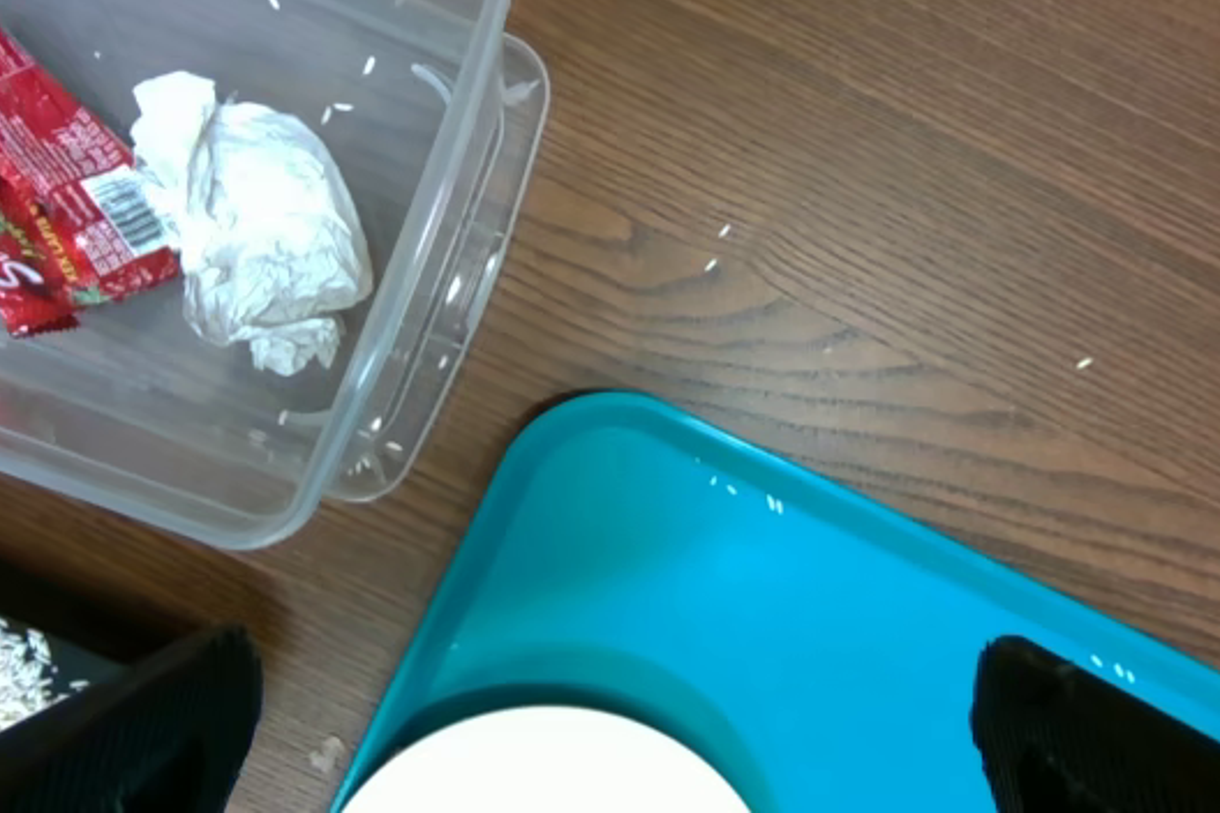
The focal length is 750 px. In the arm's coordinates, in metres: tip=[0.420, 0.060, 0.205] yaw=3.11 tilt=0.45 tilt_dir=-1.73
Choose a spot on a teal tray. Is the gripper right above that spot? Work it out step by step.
Teal tray: at (687, 590)
Going straight down, the gripper lands at: (584, 476)
Error right in the picture ≈ 0.042 m
Error up in the picture ≈ -0.047 m
Picture right, in the arm's axes = (cos(yaw), sin(yaw)) = (cos(3.11), sin(3.11)) = (-1.000, 0.032)
Picture up, in the arm's axes = (-sin(yaw), cos(yaw)) = (-0.032, -1.000)
Move = error right × picture right + error up × picture up = 0.042 × (-1.000, 0.032) + (-0.047) × (-0.032, -1.000) = (-0.040, 0.048) m
New position = tip + move = (0.420, 0.060) + (-0.040, 0.048) = (0.380, 0.108) m
Length of the move = √((-0.040)² + 0.048²) = 0.062 m
Lined up (within 0.02 m)? 0.062 ≥ 0.02, so no
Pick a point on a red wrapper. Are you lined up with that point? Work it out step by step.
Red wrapper: at (33, 167)
Going straight down, the gripper lands at: (584, 476)
Error right in the picture ≈ -0.179 m
Error up in the picture ≈ 0.104 m
Picture right, in the arm's axes = (cos(yaw), sin(yaw)) = (cos(3.11), sin(3.11)) = (-1.000, 0.032)
Picture up, in the arm's axes = (-sin(yaw), cos(yaw)) = (-0.032, -1.000)
Move = error right × picture right + error up × picture up = -0.179 × (-1.000, 0.032) + 0.104 × (-0.032, -1.000) = (0.176, -0.110) m
New position = tip + move = (0.420, 0.060) + (0.176, -0.110) = (0.596, -0.050) m
Length of the move = √(0.176² + (-0.110)²) = 0.208 m
Lined up (within 0.02 m)? 0.208 ≥ 0.02, so no
